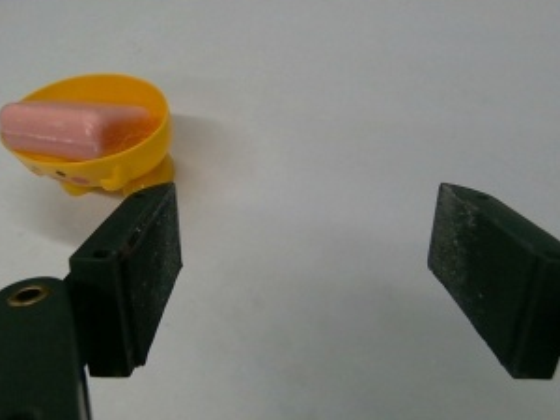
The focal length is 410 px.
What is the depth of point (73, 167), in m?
0.218
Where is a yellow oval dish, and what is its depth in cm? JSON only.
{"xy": [137, 168], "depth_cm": 22.8}
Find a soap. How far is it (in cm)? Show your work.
Location: (64, 129)
Endpoints: (76, 103), (76, 159)
Apparent size = 159 − 103 = 56 px
Actual size ≈ 3.0 cm
Depth = focal length × actual size / apparent size = 410 × 3.0 / 56 = 22.0 cm
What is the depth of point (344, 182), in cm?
23.8
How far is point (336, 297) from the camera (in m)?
0.197
